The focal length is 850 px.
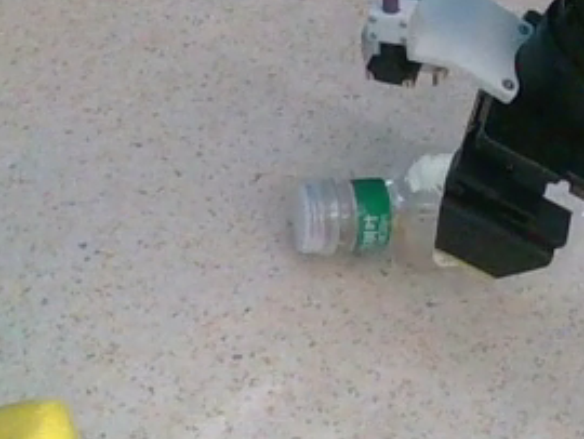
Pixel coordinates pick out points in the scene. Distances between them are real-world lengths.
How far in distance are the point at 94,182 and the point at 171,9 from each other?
0.165m

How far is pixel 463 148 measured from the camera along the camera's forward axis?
0.378m

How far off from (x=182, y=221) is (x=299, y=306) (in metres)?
0.083

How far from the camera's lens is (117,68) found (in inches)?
21.87

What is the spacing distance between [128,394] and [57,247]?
95mm

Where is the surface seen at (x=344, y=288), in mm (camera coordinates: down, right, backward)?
(38, 30, -472)

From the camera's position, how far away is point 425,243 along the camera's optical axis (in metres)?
0.457

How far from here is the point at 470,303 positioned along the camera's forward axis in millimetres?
474

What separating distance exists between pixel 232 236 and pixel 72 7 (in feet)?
0.722

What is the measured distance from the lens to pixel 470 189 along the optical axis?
0.378 metres

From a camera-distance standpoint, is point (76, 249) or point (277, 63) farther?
point (277, 63)

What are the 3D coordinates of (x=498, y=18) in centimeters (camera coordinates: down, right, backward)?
(-9.3, 9.5, -37.5)

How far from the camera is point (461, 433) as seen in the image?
427 mm

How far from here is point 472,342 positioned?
1.508 ft

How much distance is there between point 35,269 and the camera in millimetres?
456

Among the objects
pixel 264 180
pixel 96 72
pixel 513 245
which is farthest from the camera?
pixel 96 72

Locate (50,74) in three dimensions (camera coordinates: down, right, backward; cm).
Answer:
(-9.3, -15.2, -54.4)

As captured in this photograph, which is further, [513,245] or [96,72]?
[96,72]

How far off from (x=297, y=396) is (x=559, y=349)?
5.88 inches

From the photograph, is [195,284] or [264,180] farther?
[264,180]

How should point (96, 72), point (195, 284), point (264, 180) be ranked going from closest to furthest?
point (195, 284), point (264, 180), point (96, 72)

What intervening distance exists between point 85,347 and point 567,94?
26.1 centimetres

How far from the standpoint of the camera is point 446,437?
42.4 centimetres
